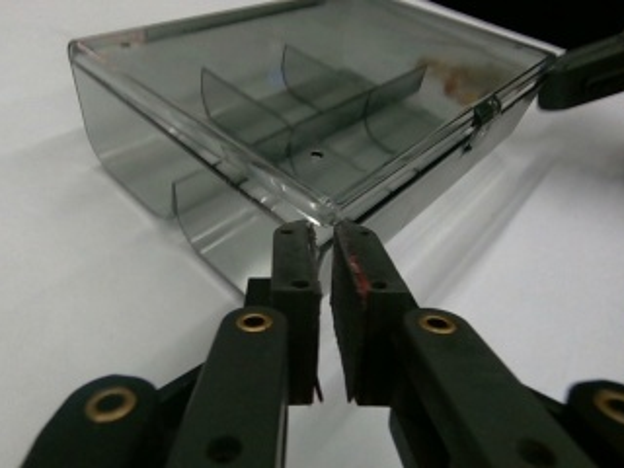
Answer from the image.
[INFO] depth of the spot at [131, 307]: 19.6 cm
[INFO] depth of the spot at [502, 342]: 24.9 cm
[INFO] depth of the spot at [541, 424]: 5.3 cm
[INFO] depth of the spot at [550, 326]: 26.2 cm
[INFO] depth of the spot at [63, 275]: 20.0 cm
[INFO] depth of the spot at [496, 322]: 26.0 cm
